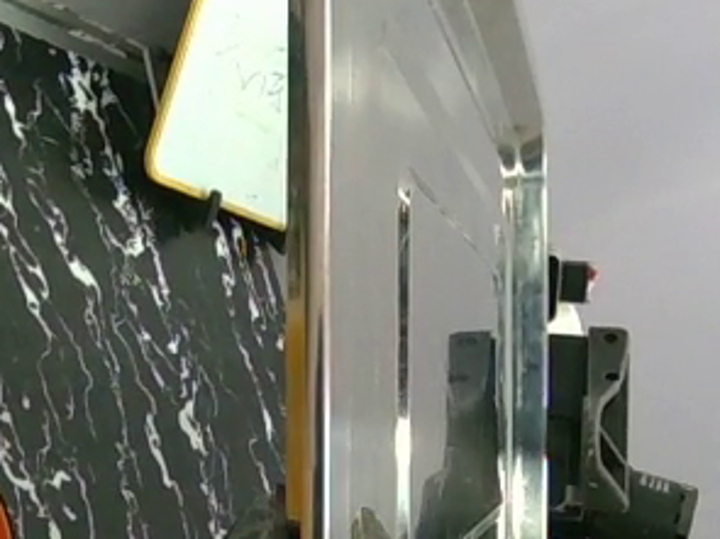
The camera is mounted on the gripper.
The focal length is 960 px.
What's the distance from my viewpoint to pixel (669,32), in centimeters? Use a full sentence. Pixel (669,32) lies at roughly 88.5 cm from the camera.
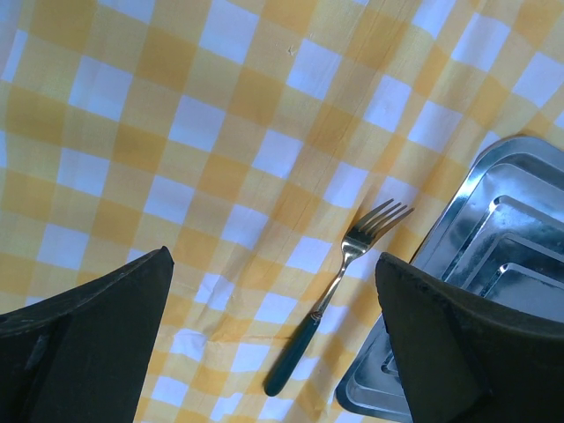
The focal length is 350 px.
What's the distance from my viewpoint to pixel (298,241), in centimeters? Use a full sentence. Pixel (298,241) lies at roughly 23.0 cm from the camera.
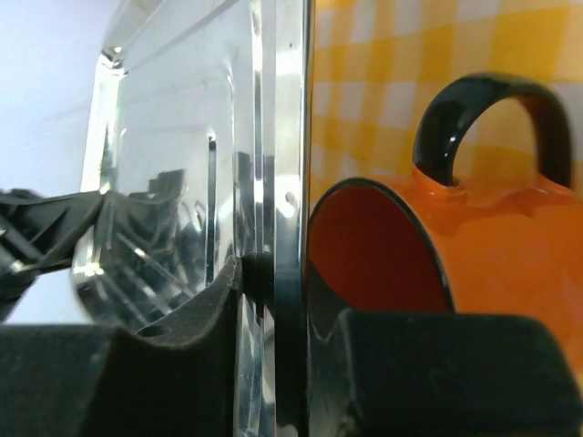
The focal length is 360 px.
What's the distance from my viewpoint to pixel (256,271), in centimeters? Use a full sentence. Pixel (256,271) lies at roughly 12.0 cm from the camera.
